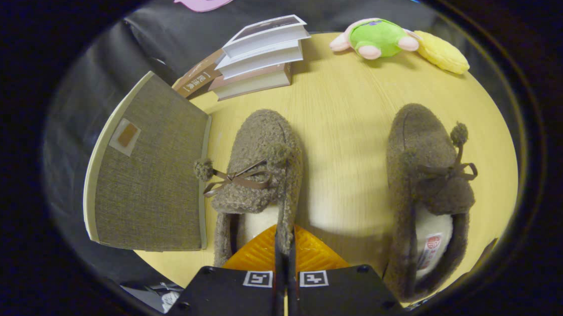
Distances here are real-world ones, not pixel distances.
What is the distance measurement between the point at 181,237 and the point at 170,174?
0.10 metres

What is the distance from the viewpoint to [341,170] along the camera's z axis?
0.598 feet

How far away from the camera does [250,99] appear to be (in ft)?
0.97

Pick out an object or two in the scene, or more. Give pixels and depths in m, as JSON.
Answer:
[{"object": "wooden table", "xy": [344, 128], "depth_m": 0.206}, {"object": "grey fabric storage box", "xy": [148, 173], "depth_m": 0.150}]

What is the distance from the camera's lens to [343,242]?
0.14 meters

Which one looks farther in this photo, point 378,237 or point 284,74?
point 284,74

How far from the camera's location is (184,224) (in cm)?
18.2

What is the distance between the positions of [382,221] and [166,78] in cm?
112.0

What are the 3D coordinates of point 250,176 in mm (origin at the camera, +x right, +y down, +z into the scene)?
(-26, 18, 137)

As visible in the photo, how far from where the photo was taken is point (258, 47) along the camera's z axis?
248mm

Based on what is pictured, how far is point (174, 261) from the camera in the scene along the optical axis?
19.7cm

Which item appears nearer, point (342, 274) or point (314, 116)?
point (342, 274)

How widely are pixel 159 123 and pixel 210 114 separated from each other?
0.15 meters

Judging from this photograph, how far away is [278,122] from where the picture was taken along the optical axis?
0.575 feet

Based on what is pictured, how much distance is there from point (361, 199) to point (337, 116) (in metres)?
0.13

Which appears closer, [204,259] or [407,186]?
[407,186]

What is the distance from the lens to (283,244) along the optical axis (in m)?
0.10

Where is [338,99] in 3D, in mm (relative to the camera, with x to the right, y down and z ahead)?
(87, -105, 231)
